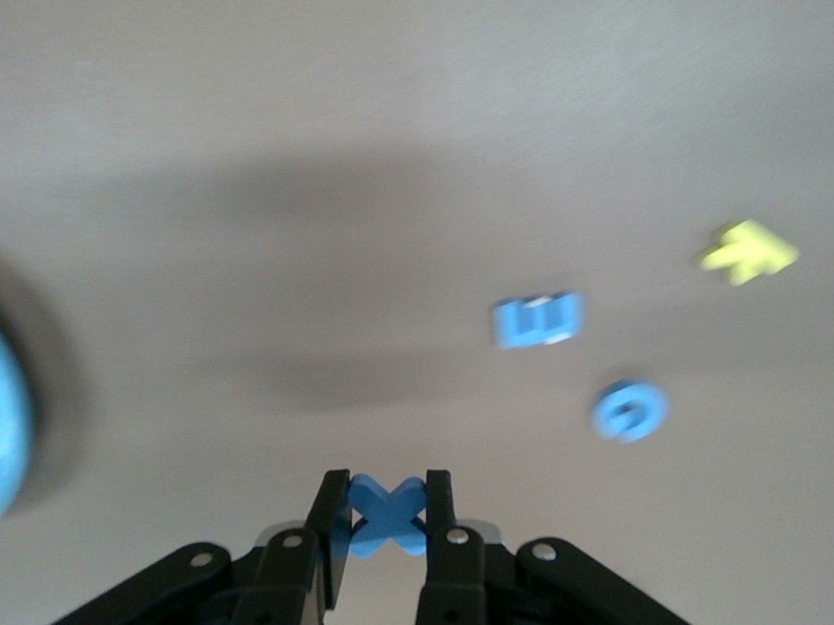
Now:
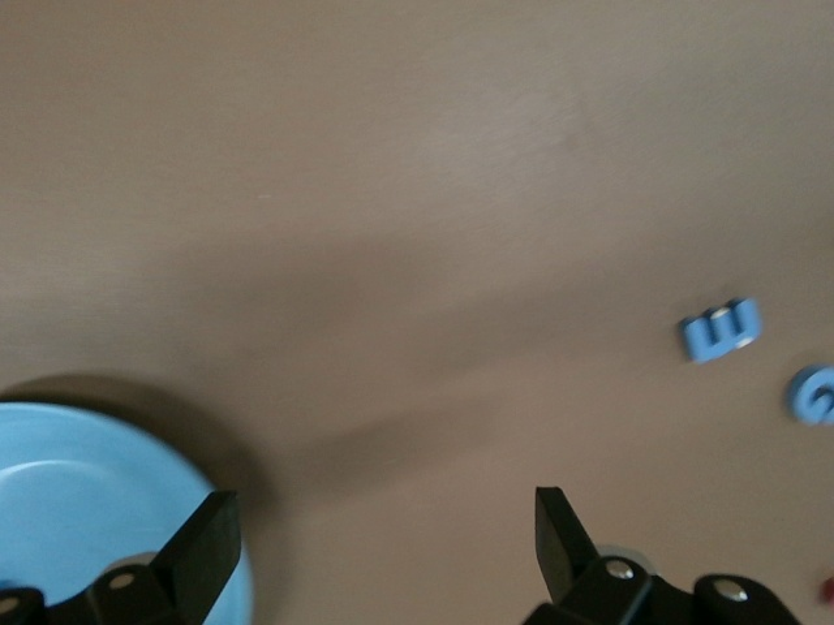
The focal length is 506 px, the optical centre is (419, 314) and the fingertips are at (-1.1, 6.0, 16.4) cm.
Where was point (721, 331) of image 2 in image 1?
[534, 320]
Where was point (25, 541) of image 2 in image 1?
out of view
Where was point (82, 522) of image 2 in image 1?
out of view
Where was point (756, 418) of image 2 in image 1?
[554, 417]
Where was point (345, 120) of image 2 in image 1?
out of view
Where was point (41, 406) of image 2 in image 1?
out of view
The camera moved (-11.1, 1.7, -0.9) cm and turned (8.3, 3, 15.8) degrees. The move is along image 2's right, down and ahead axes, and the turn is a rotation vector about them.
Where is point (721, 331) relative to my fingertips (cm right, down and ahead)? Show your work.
Same point in image 1: (534, 320)
Lens distortion: small
With the camera's turn undone = (534, 320) rotated by (-8.3, -3, -15.8) degrees = (515, 365)
Shift in x = 515 - 721 = -206 px
Pixels from centre = 515 - 419 = 96 px
Depth = (focal length · move right - pixels from centre · move ahead) / shift = (506 · (-11.1) - 96 · (-0.9)) / (-206) = (-5616.6 - (-86.4)) / (-206) = -5530.2 / (-206) = 26.8 cm
Right of the camera ≈ 16.2 cm
Down from the camera ≈ 0.9 cm
From the fingertips = (right, down, depth) - fingertips = (16.2, 0.9, 26.8) - (-1.1, 6.0, 16.4) = (17.3, -5.1, 10.4) cm
Would the fingertips close on that exact spot? no
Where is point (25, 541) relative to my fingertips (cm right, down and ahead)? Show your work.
Same point in image 1: out of view, so can't triangulate
Depth by eye ≈ 25.5 cm
Right of the camera ≈ -20.1 cm
Down from the camera ≈ 11.6 cm
From the fingertips = (right, down, depth) - fingertips = (-20.1, 11.6, 25.5) - (-1.1, 6.0, 16.4) = (-19.0, 5.6, 9.1) cm
Would the fingertips close on that exact spot? no
